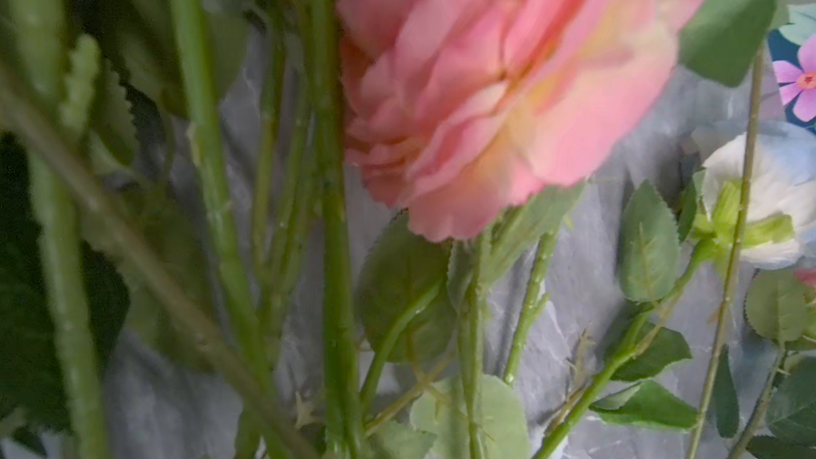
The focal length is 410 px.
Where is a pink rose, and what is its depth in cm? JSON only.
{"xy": [511, 26], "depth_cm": 6.3}
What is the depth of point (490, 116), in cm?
6.9
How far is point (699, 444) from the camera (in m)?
0.26
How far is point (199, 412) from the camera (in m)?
0.11
